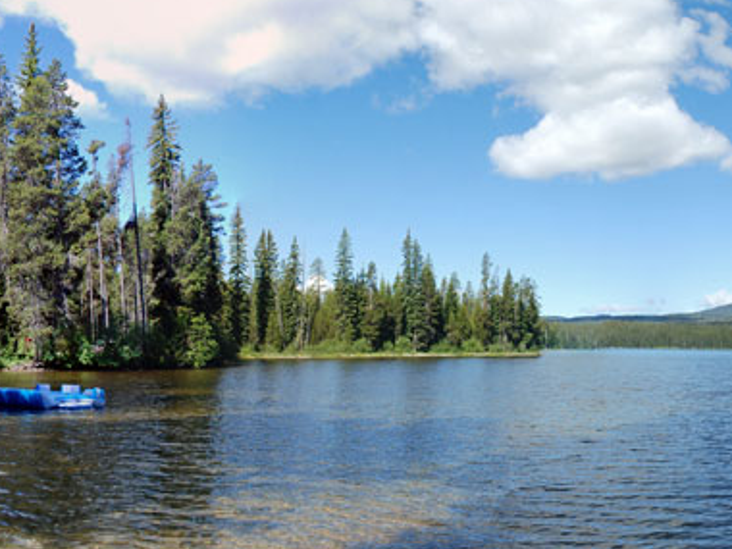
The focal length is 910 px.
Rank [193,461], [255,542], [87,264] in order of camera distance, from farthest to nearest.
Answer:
1. [87,264]
2. [193,461]
3. [255,542]

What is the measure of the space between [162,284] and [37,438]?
44.2m

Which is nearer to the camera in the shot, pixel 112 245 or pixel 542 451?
pixel 542 451

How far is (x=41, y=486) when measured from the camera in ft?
57.9

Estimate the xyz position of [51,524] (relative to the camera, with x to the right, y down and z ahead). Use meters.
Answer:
(-4.95, 3.94, 14.37)

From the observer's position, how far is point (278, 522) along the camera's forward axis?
48.2ft

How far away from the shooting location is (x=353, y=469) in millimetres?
20290

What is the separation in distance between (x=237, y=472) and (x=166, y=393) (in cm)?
2301

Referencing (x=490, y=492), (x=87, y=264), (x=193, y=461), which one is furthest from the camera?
(x=87, y=264)

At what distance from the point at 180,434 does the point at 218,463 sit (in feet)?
18.6

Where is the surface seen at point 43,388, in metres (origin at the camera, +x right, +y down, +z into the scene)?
(-11.51, 4.06, 32.66)

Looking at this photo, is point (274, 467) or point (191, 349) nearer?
point (274, 467)

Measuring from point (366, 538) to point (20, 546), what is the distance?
4.98 meters

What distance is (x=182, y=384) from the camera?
162 feet

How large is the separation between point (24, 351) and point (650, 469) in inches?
1855

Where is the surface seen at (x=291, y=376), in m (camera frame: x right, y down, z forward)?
(-5.01, 6.92, 61.53)

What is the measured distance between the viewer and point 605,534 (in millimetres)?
14353

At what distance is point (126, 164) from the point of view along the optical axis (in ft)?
207

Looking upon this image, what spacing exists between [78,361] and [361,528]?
48.5 meters

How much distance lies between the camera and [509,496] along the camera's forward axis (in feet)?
57.1

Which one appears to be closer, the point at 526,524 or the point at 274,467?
the point at 526,524

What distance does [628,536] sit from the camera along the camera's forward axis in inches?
562

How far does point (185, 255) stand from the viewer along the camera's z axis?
70236 millimetres
